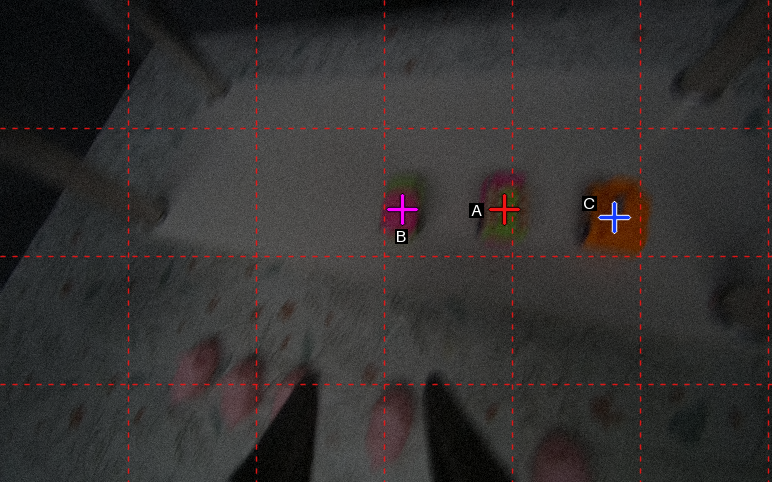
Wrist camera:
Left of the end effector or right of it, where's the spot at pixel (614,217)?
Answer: Right.
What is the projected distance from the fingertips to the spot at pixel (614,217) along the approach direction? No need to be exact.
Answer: 3 inches.
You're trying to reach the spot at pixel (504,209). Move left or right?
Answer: Right.
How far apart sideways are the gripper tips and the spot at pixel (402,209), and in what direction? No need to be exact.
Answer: Right by 1 inch.
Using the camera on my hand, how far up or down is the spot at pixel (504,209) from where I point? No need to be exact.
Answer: Up by 1 inch.
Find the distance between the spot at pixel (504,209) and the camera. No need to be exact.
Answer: 7 inches.
